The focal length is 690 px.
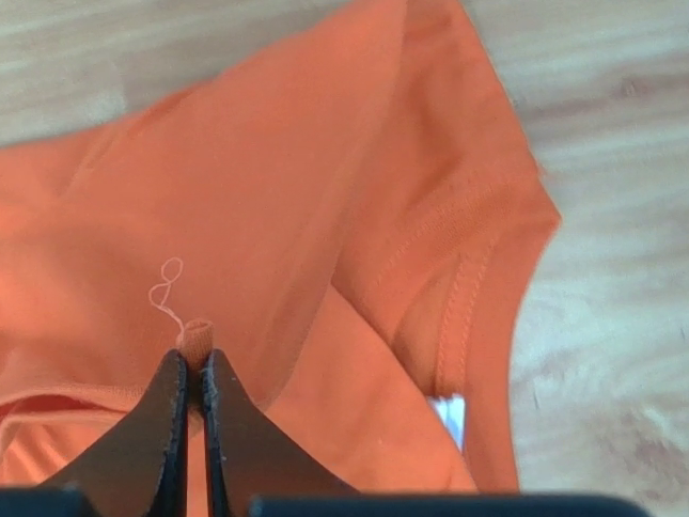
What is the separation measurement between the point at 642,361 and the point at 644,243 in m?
0.046

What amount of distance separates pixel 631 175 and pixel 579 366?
0.076 m

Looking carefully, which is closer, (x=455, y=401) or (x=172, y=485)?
(x=172, y=485)

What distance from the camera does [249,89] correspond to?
0.878ft

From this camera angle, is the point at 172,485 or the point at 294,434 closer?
the point at 172,485

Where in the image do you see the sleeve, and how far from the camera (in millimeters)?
(460, 237), 284 millimeters

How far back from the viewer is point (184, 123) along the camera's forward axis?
0.895 ft

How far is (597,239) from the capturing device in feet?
0.954

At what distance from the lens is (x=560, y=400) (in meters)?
0.296

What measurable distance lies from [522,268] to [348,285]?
67mm

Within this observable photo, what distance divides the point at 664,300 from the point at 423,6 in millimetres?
146

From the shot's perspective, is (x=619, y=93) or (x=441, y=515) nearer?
(x=441, y=515)

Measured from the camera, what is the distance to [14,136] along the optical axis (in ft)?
0.941

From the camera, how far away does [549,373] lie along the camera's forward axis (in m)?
0.295

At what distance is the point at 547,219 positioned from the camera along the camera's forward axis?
286 millimetres

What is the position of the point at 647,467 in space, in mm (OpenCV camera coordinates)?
(117, 83, 298)

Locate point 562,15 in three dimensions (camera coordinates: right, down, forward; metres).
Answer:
(0.080, -0.092, 0.284)

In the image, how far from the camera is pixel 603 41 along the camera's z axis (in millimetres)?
285
